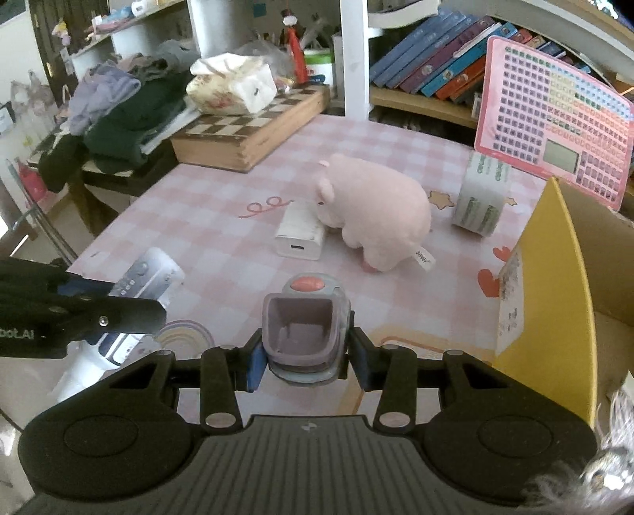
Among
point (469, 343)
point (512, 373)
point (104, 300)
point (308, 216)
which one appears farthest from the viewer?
point (308, 216)

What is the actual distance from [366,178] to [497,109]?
1.088 ft

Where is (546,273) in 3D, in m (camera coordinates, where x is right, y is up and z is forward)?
(0.153, -0.007, 0.143)

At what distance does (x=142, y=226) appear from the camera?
0.335 metres

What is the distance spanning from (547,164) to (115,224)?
66.1 cm

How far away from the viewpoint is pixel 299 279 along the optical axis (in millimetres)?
142

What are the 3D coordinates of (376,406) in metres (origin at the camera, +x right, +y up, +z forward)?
(0.049, -0.099, 0.186)

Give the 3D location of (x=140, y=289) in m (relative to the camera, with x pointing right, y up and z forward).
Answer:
(-0.090, -0.014, 0.143)

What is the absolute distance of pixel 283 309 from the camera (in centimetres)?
13.1

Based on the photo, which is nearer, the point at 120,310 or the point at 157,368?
the point at 157,368

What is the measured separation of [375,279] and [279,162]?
9.11 inches

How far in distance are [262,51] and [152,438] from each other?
2.140 ft

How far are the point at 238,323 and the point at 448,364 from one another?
189mm

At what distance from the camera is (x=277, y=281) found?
0.863 ft

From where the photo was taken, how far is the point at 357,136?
440mm

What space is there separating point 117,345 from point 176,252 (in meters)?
0.179

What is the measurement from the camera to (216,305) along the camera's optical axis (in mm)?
251

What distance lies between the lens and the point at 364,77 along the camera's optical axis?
425 millimetres

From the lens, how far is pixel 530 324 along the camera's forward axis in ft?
0.482

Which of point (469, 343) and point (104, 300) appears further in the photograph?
point (469, 343)

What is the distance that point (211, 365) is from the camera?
0.274 feet

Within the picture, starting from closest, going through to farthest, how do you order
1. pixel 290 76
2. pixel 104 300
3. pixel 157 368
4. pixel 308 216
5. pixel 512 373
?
1. pixel 157 368
2. pixel 104 300
3. pixel 512 373
4. pixel 308 216
5. pixel 290 76

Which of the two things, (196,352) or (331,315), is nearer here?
(331,315)
